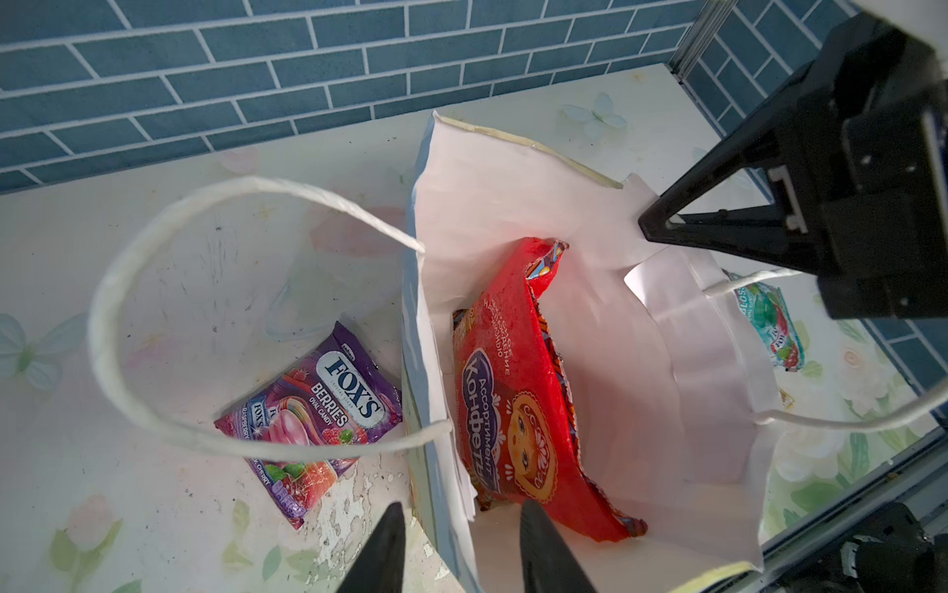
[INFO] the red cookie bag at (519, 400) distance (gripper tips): 14.7 centimetres
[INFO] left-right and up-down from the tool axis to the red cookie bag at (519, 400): 4.0 centimetres right, 6.8 centimetres down
